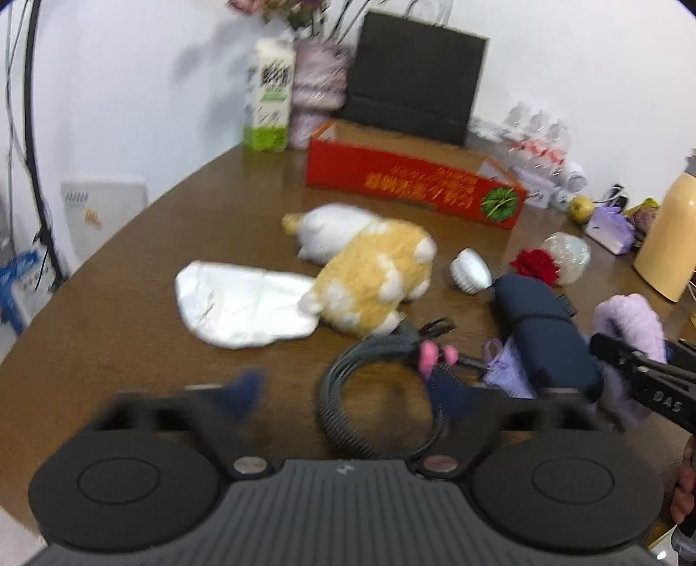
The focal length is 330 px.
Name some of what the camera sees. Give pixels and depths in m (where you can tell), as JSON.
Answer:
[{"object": "plush", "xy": [374, 274], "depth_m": 0.196}, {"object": "cable", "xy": [370, 392]}]

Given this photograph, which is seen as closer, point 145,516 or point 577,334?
point 145,516

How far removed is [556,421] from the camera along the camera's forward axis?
7.5 centimetres

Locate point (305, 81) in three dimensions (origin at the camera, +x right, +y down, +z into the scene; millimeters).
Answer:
(-79, -405, 531)

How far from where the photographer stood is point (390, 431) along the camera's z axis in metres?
0.166

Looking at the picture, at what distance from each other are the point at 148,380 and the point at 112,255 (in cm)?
16.2

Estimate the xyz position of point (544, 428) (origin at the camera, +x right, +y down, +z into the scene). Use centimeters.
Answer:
(5.6, 3.9, 7.3)

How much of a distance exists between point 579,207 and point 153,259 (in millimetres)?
804

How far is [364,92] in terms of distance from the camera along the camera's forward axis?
1.829 feet

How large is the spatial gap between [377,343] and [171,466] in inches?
6.10

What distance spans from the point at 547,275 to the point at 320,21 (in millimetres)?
578

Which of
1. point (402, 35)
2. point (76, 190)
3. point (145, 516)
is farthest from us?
point (76, 190)

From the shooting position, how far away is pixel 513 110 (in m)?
0.626

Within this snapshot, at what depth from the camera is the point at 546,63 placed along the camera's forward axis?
0.538 metres

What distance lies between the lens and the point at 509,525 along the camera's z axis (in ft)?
0.125

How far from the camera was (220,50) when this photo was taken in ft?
1.906

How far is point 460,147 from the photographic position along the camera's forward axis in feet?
1.963
